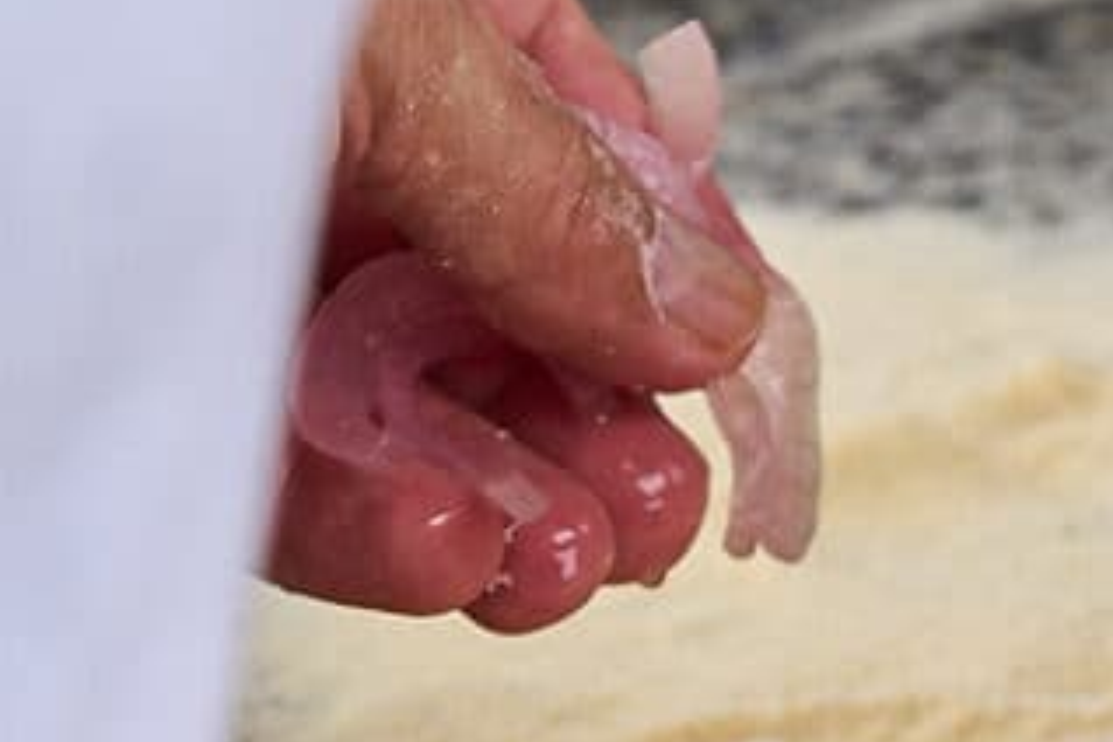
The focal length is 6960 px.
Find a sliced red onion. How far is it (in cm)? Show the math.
Position in the image: (785, 337)
Endpoints: (666, 36), (799, 554)
Apparent span = √((799 - 666)² + (554 - 36)²) = 535 px
Real span ≈ 7.3 cm
Depth = focal length · real span / apparent span = 6960 · 7.3 / 535 = 95.0 cm
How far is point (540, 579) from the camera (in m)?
0.920
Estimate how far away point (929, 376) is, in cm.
118.0
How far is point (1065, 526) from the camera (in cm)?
111.8
